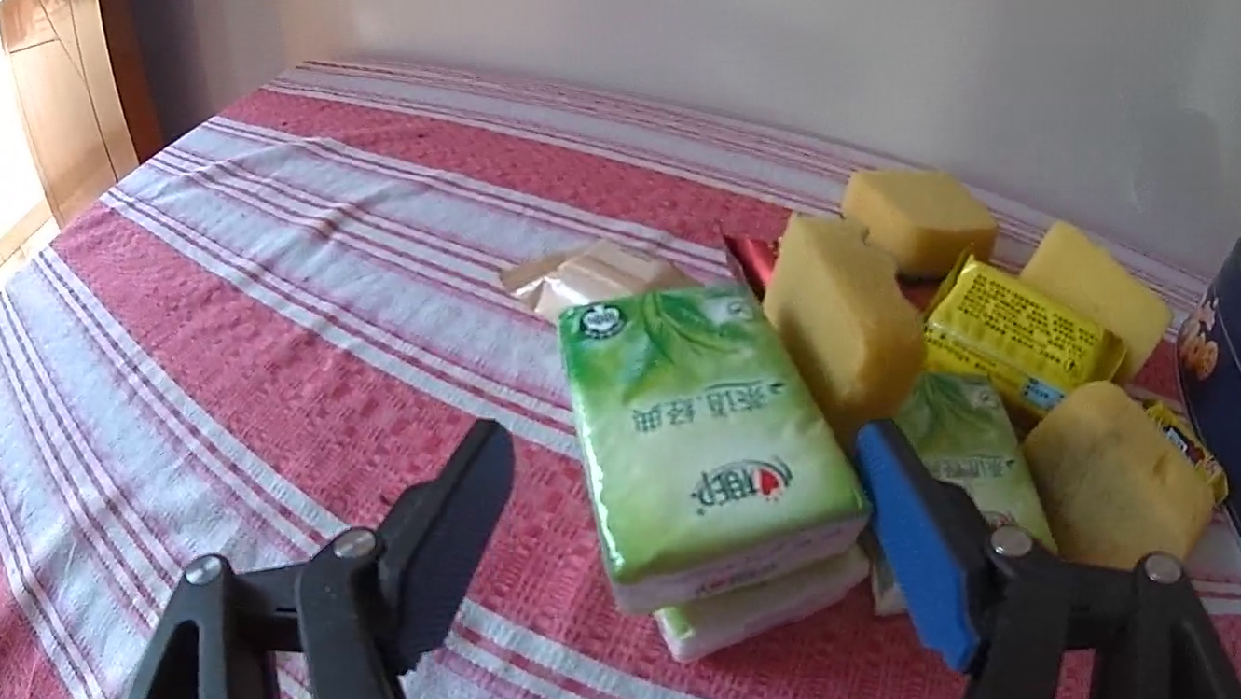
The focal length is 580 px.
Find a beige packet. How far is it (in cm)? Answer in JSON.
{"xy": [587, 275], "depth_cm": 19.2}
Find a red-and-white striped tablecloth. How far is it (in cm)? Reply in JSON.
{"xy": [235, 350], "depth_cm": 16.6}
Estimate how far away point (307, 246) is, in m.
0.21
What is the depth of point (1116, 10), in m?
0.24
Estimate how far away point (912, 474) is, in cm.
8.7
